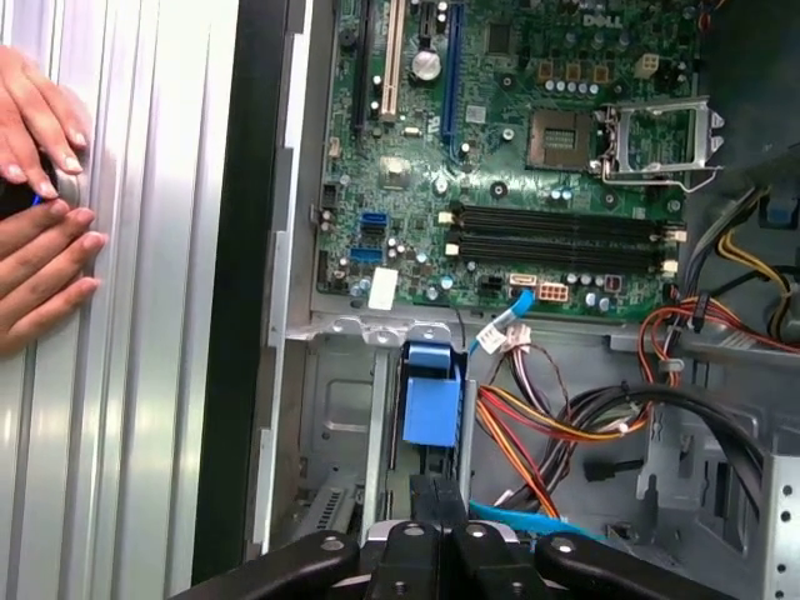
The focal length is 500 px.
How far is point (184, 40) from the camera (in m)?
0.360
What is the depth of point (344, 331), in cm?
19.7
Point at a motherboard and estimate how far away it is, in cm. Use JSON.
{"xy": [515, 143], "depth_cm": 33.5}
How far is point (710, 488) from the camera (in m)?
0.333
